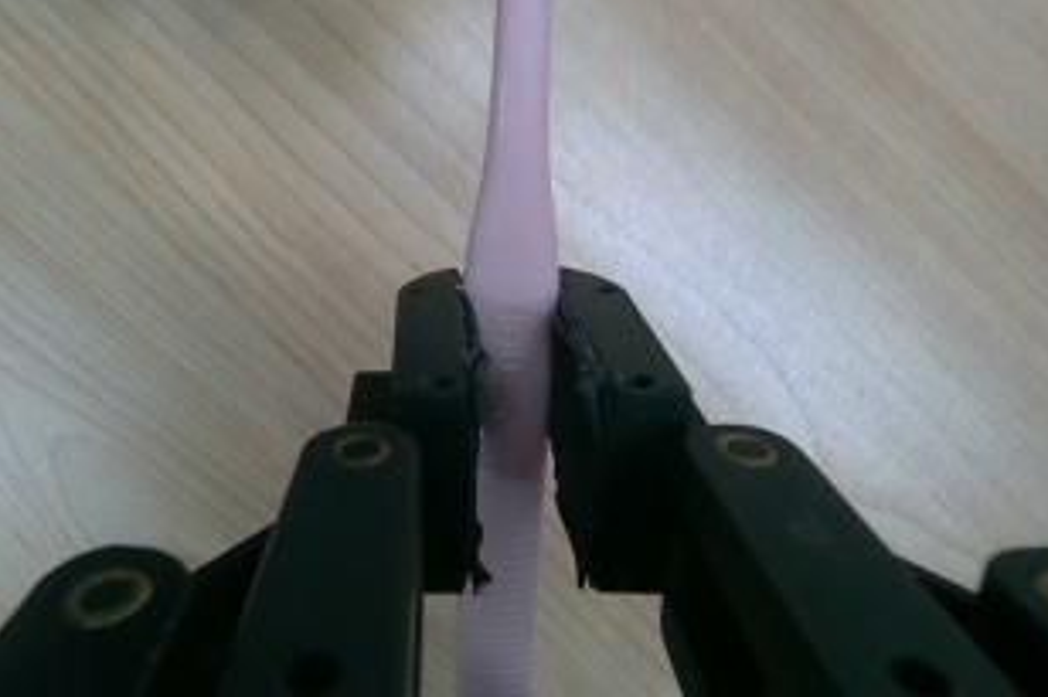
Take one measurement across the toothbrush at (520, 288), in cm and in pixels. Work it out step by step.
Physical span ~ 1.1 cm
Edges: (467, 288), (555, 289)
Span in the image = sqrt((555 - 467)**2 + (289 - 288)**2) = 88 px
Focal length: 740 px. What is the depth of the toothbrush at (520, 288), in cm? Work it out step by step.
Depth = focal length * physical span / span in the image = 740 * 1.1 / 88 = 9.3 cm
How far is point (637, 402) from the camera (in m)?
0.074
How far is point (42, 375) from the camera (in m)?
0.186
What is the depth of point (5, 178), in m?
0.188
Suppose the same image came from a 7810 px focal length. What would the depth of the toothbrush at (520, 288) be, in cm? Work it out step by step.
Depth = focal length * physical span / span in the image = 7810 * 1.1 / 88 = 97.6 cm
